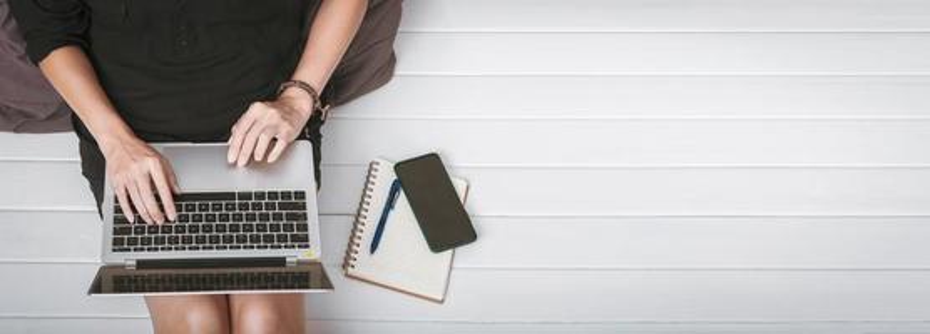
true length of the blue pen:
0.13 meters
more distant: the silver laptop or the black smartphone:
the black smartphone
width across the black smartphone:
0.08 meters
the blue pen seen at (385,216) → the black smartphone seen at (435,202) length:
0.09 meters
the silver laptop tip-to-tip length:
0.30 meters
